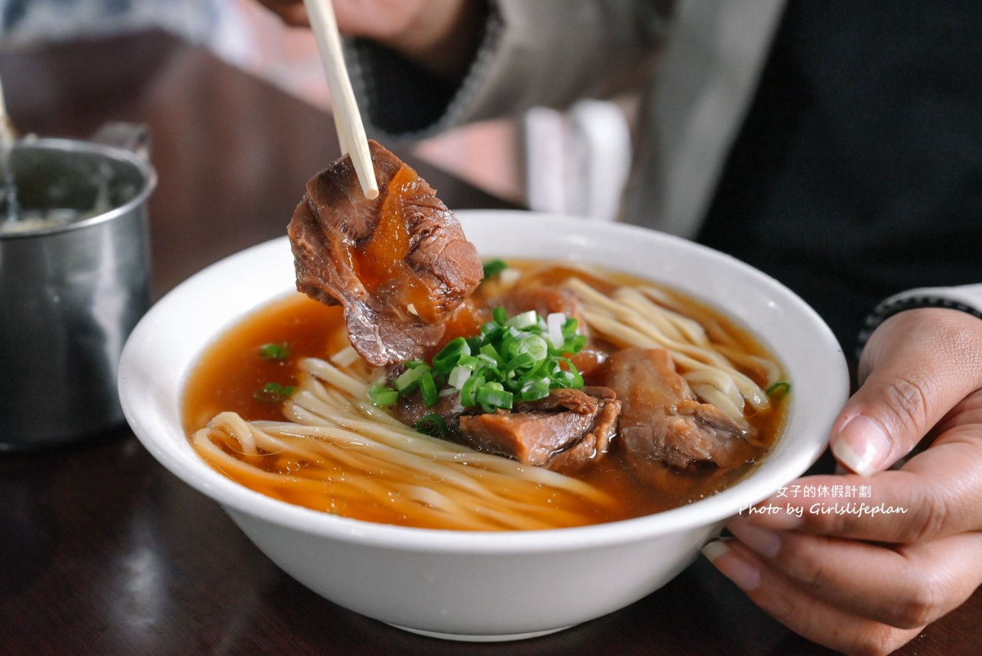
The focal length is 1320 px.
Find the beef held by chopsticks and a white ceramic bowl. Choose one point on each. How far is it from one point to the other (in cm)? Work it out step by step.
Beef held by chopsticks: at (383, 256), depth ≈ 35.8 cm
White ceramic bowl: at (483, 560), depth ≈ 30.0 cm
Gap across the image ≈ 7.7 cm
Depth gap = 35.8 − 30.0 = 5.8 cm
Total distance = √(gap across the image² + depth gap²) = √(7.7² + 5.8²) = 9.6 cm
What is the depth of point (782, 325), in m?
0.398
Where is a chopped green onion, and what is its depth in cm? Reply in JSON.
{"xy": [496, 365], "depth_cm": 37.4}
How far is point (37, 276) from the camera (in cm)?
38.1
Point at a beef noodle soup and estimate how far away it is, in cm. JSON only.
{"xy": [492, 458], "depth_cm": 36.7}
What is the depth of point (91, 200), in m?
0.446
